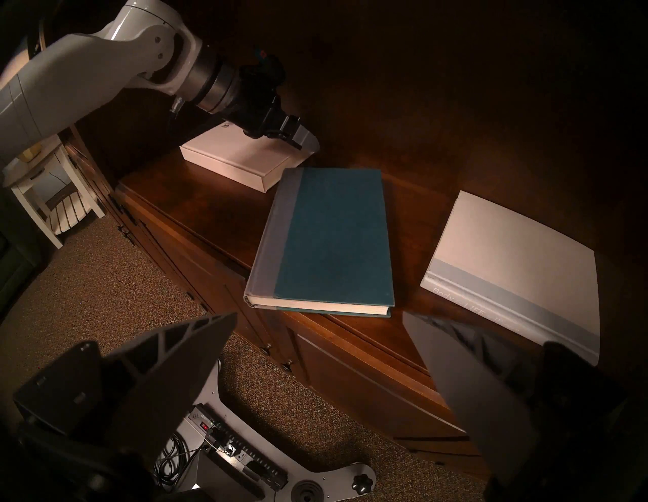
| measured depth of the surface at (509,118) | 0.27 m |
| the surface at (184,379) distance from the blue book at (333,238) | 0.25 m |
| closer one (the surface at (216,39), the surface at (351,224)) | the surface at (351,224) |
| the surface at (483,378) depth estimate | 0.06 m |
